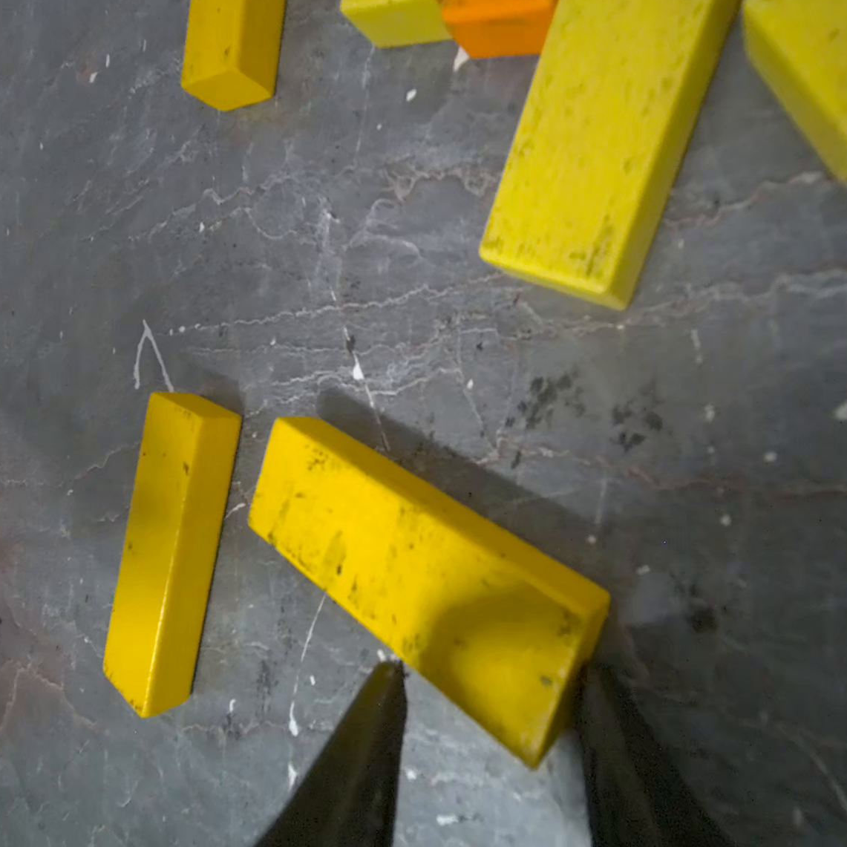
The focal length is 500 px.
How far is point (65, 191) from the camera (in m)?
0.23
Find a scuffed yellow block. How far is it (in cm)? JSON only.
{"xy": [240, 62], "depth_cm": 14.6}
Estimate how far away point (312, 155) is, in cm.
14.6
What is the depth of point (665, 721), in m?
0.08
